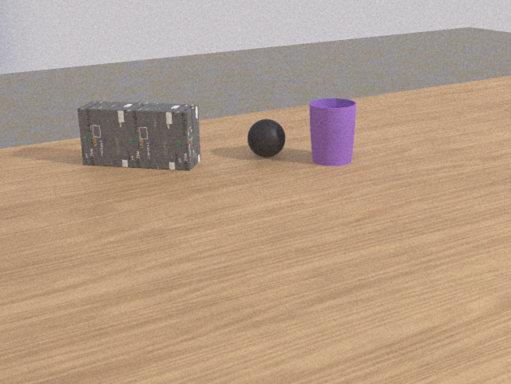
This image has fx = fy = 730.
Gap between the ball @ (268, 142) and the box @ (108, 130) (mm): 53 millimeters
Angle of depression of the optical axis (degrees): 19 deg
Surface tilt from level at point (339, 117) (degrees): 89 deg
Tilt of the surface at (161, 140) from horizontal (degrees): 90 deg
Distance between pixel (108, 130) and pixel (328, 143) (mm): 237 millimeters
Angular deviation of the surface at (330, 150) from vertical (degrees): 5 deg
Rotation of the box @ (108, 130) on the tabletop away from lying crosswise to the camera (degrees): 14 deg
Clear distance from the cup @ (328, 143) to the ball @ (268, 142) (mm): 30 millimeters
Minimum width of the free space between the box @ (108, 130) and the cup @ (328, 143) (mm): 120 millimeters
